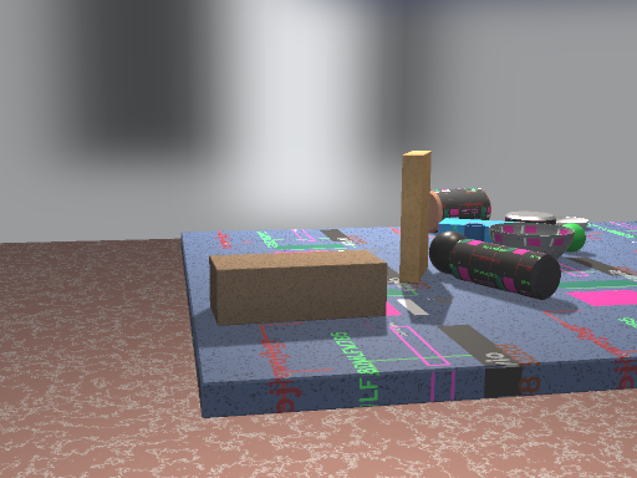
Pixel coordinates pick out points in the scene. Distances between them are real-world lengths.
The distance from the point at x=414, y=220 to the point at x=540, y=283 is 17.1cm.
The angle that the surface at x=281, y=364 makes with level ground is 0 degrees.
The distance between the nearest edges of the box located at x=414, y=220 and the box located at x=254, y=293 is 9.8cm.
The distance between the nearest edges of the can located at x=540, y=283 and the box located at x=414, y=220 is 3.5cm.
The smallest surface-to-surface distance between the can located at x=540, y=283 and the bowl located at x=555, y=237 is 10.4cm.
